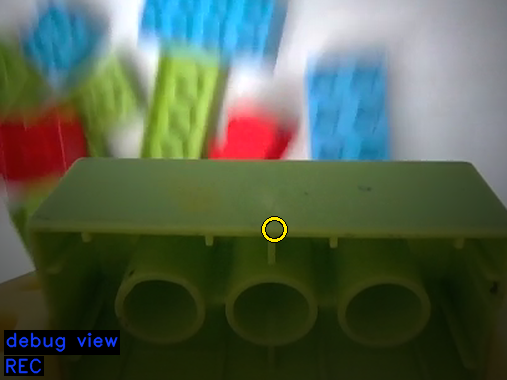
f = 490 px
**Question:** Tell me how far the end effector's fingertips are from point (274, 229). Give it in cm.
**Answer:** About 3.9cm straight-line.

